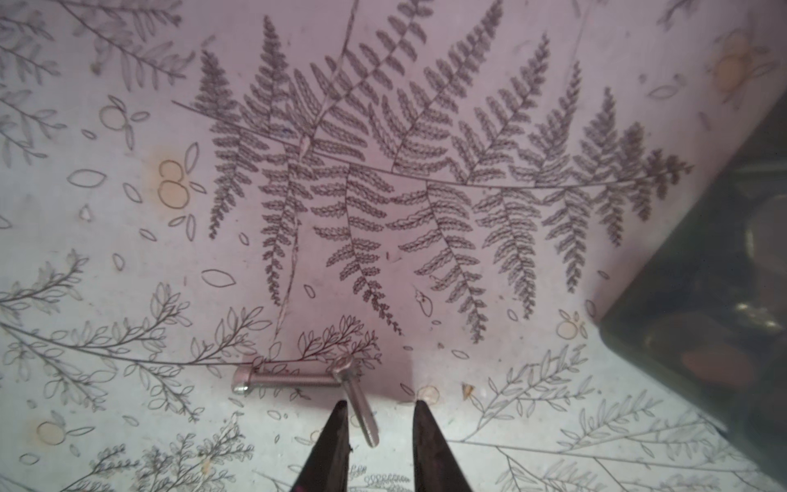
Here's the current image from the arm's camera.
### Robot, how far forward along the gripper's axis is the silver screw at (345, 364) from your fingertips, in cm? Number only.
0.8

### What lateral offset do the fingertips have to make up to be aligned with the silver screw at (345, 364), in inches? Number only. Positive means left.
0.5

